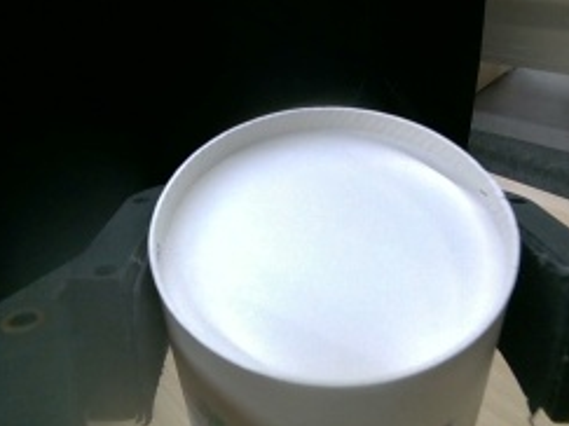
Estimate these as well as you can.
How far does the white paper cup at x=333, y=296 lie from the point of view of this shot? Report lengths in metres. 0.067 metres
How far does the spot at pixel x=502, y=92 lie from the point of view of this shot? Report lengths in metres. 2.083 metres
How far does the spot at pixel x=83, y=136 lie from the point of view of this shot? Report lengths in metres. 0.734 metres
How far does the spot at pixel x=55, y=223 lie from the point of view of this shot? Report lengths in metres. 0.754 metres
